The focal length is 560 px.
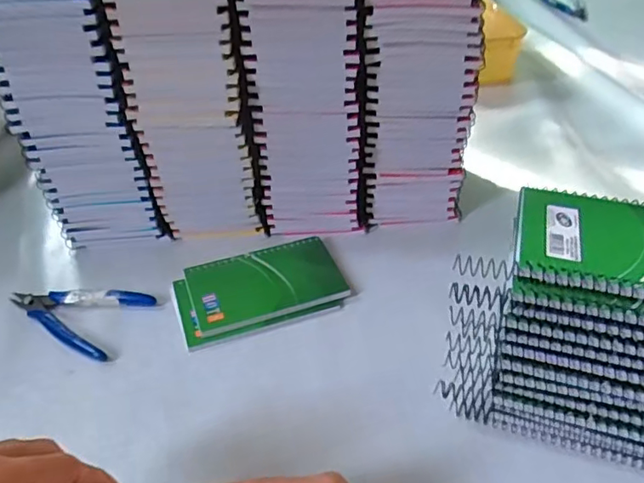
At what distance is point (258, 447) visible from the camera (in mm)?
390

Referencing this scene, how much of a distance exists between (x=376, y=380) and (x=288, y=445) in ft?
0.27

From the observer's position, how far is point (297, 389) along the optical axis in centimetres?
42.5

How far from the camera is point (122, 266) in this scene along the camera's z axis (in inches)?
20.28

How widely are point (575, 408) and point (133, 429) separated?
0.30 meters

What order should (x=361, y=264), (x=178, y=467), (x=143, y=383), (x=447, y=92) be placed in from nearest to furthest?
1. (x=178, y=467)
2. (x=143, y=383)
3. (x=447, y=92)
4. (x=361, y=264)

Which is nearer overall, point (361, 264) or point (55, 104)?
point (55, 104)

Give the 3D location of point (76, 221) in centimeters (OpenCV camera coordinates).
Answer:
(-23.1, -1.9, 52.8)

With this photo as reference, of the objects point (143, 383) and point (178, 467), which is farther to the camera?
point (143, 383)

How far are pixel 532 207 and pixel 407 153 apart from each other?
183mm

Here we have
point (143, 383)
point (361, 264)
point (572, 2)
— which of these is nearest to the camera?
point (143, 383)

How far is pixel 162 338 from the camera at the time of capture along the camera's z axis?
17.88 inches

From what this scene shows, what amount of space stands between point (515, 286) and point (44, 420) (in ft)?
1.10

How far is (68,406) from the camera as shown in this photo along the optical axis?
0.41 metres

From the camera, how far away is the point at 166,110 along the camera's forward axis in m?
0.45

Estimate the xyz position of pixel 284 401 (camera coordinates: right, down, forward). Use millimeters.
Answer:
(-28, 120, 417)

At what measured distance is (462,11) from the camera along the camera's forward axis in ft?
1.39

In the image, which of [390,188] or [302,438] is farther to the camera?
[390,188]

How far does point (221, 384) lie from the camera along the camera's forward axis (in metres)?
0.43

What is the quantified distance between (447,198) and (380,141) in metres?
0.09

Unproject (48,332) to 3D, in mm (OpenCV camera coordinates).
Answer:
(-225, 75, 460)

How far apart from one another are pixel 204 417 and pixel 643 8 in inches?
42.87

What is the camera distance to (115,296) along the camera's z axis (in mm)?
482
